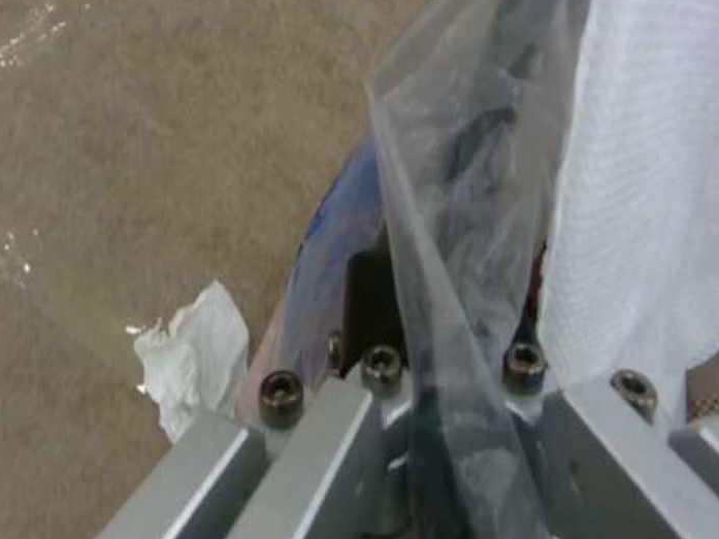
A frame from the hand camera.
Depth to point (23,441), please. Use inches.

15.6 in

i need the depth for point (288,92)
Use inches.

22.0 in

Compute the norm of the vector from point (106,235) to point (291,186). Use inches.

6.9 in

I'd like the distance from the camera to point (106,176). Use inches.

19.0 in

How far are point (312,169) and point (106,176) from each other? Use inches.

7.8 in

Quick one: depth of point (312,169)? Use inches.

20.9 in

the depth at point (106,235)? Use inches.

18.2 in

